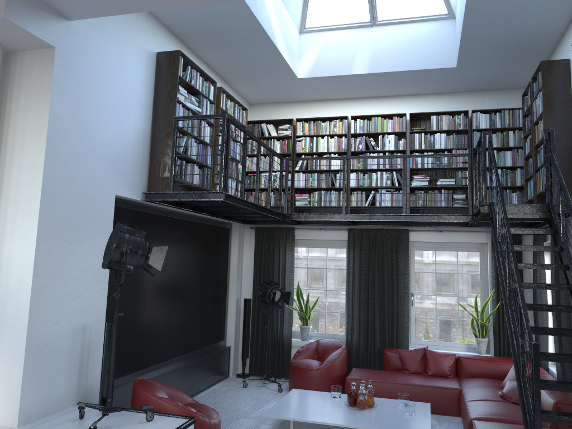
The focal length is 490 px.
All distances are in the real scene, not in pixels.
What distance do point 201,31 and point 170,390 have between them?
4.02m

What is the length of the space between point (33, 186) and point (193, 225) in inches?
116

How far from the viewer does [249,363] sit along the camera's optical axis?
7.94 meters

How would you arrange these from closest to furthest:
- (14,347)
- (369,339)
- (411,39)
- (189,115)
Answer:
(14,347) < (189,115) < (411,39) < (369,339)

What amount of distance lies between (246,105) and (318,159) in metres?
1.98

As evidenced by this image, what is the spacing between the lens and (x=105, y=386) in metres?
4.44

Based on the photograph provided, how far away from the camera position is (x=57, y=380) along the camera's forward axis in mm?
4121

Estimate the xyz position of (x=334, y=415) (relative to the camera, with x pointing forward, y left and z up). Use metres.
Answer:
(5.20, -0.51, -2.32)

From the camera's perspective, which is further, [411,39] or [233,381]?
[233,381]

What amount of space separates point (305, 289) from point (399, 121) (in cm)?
306

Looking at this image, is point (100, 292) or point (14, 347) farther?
point (100, 292)

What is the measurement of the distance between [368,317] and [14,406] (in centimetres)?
499

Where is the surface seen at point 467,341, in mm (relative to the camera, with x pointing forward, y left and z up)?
(7307, -2676, -2169)

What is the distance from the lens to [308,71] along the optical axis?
7.31m

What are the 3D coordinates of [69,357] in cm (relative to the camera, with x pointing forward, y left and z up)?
(426, 186, -140)

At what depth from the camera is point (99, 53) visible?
184 inches

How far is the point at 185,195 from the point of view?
5.23m

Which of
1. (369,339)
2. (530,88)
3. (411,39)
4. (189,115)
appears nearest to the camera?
(189,115)

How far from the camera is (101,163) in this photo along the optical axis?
4.69 m

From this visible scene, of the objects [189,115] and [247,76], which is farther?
[247,76]

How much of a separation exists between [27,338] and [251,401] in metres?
3.46

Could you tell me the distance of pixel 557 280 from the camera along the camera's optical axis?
5.54 m

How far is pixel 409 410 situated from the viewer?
5.29 m
